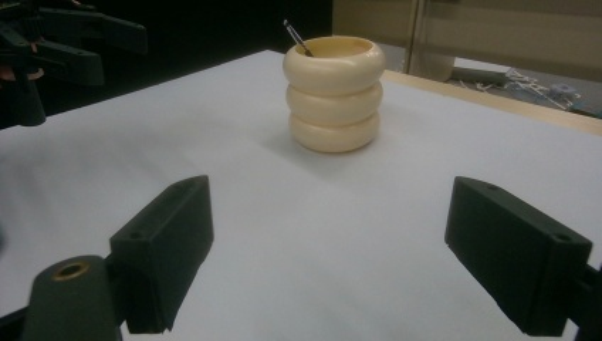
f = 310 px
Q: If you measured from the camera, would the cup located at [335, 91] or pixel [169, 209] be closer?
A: pixel [169, 209]
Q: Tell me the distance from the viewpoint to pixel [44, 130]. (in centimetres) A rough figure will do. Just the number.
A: 42
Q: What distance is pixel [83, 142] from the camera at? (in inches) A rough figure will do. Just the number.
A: 15
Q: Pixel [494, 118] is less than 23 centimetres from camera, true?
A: no
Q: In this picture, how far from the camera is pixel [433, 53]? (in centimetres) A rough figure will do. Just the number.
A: 153
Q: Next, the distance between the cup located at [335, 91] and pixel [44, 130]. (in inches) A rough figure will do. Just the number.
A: 16
